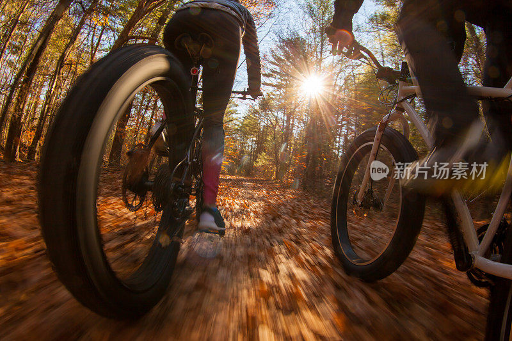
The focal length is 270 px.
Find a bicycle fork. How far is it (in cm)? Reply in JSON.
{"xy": [376, 150], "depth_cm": 124.7}
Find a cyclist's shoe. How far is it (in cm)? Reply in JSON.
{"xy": [460, 167], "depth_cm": 73.3}
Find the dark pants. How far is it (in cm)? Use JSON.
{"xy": [212, 80], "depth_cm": 120.8}
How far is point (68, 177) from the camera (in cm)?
53.7
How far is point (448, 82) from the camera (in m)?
0.763
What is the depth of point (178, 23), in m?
1.035
